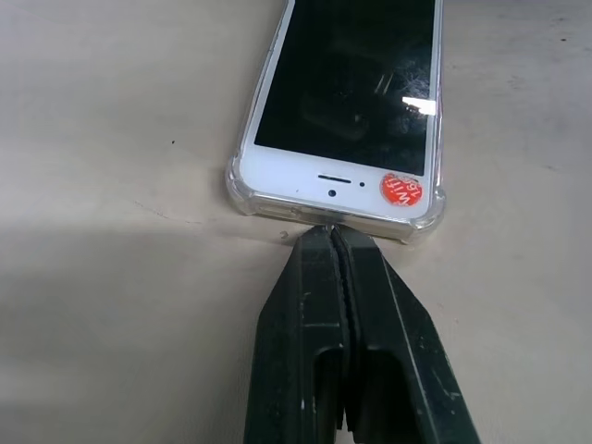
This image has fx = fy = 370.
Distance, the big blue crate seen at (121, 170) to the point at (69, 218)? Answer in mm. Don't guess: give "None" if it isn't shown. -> None
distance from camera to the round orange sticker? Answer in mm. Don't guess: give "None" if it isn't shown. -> Depth: 104 mm.
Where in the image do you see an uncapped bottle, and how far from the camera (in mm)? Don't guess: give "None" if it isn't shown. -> None
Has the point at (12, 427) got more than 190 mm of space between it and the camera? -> No.
